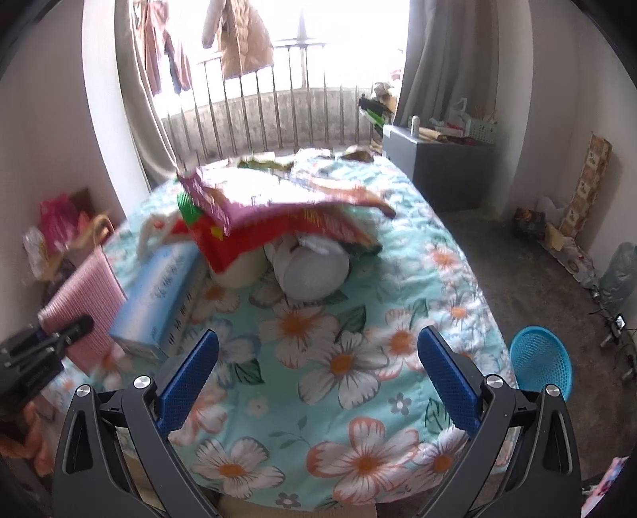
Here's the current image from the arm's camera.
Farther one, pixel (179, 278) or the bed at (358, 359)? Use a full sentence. As for pixel (179, 278) and the bed at (358, 359), the farther away is pixel (179, 278).
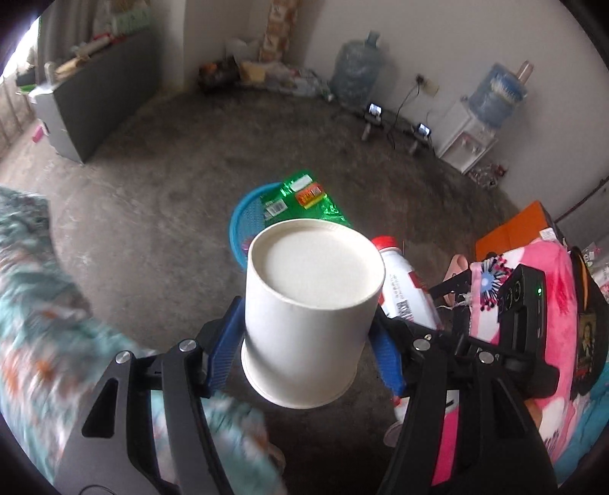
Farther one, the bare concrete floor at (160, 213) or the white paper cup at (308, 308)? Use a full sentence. As for the bare concrete floor at (160, 213) and the white paper cup at (308, 308), the farther away is the bare concrete floor.
